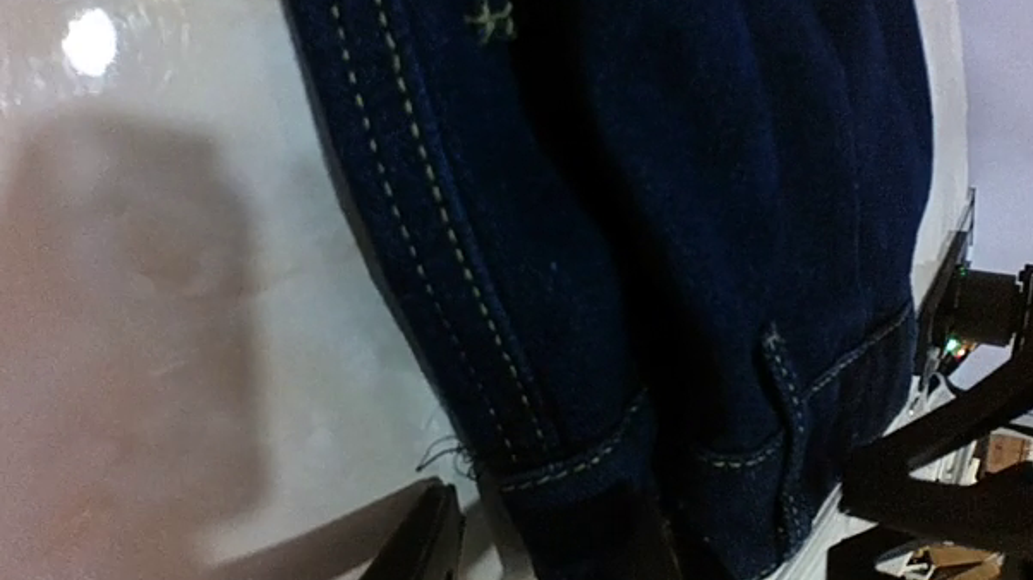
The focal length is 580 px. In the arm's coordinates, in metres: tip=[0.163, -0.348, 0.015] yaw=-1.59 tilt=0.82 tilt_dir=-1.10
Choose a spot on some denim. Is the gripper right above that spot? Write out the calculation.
Denim: at (611, 50)
Spot straight below the gripper: (546, 514)
Gap right in the picture ≈ 0.005 m
Gap up in the picture ≈ 0.077 m
Picture right, in the arm's axes = (cos(yaw), sin(yaw)) = (cos(-1.59), sin(-1.59)) = (-0.019, -1.000)
Picture up, in the arm's axes = (-sin(yaw), cos(yaw)) = (1.000, -0.019)
Move = gap right × picture right + gap up × picture up = 0.005 × (-0.019, -1.000) + 0.077 × (1.000, -0.019) = (0.077, -0.006) m
New position = tip + move = (0.163, -0.348) + (0.077, -0.006) = (0.240, -0.354) m
Length of the move = √(0.077² + (-0.006)²) = 0.077 m
Lined up (within 0.02 m)? 0.077 ≥ 0.02, so no
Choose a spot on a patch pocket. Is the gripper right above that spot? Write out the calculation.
Patch pocket: at (489, 16)
Spot straight below the gripper: (546, 514)
Gap right in the picture ≈ -0.009 m
Gap up in the picture ≈ 0.083 m
Picture right, in the arm's axes = (cos(yaw), sin(yaw)) = (cos(-1.59), sin(-1.59)) = (-0.019, -1.000)
Picture up, in the arm's axes = (-sin(yaw), cos(yaw)) = (1.000, -0.019)
Move = gap right × picture right + gap up × picture up = -0.009 × (-0.019, -1.000) + 0.083 × (1.000, -0.019) = (0.083, 0.007) m
New position = tip + move = (0.163, -0.348) + (0.083, 0.007) = (0.246, -0.341) m
Length of the move = √(0.083² + 0.007²) = 0.083 m
Lined up (within 0.02 m)? 0.083 ≥ 0.02, so no
